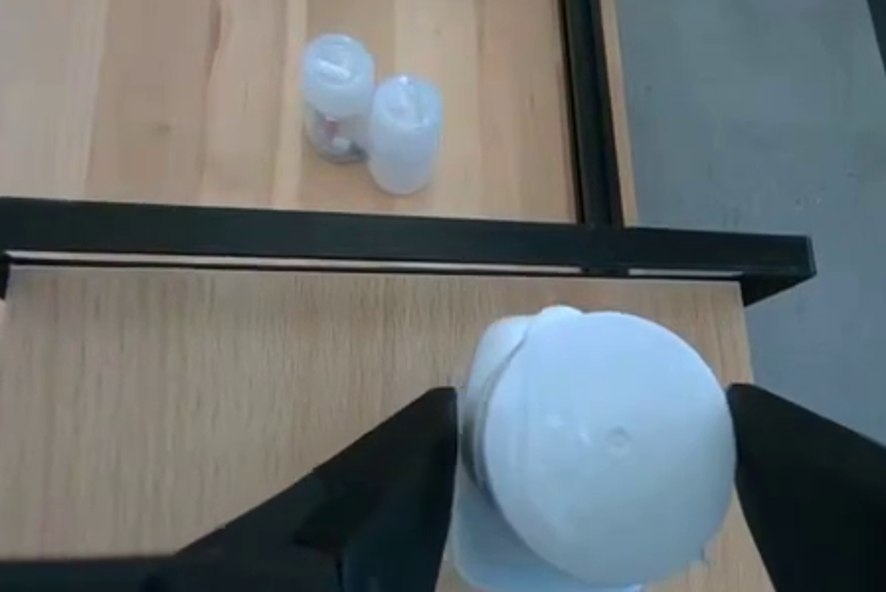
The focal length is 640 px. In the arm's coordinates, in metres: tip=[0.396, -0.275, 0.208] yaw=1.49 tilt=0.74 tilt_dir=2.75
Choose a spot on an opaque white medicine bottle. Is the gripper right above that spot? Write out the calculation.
Opaque white medicine bottle: at (596, 452)
Where the gripper would land: (601, 418)
Gap right in the picture ≈ -0.007 m
Gap up in the picture ≈ -0.009 m
Picture right, in the arm's axes = (cos(yaw), sin(yaw)) = (cos(1.49), sin(1.49)) = (0.081, 0.997)
Picture up, in the arm's axes = (-sin(yaw), cos(yaw)) = (-0.997, 0.081)
Move = gap right * picture right + gap up * picture up = -0.007 * (0.081, 0.997) + (-0.009) * (-0.997, 0.081) = (0.008, -0.008) m
New position = tip + move = (0.396, -0.275) + (0.008, -0.008) = (0.404, -0.283) m
Length of the move = sqrt(0.008^2 + (-0.008)^2) = 0.011 m
Lined up (within 0.02 m)? 0.011 < 0.02, so yes
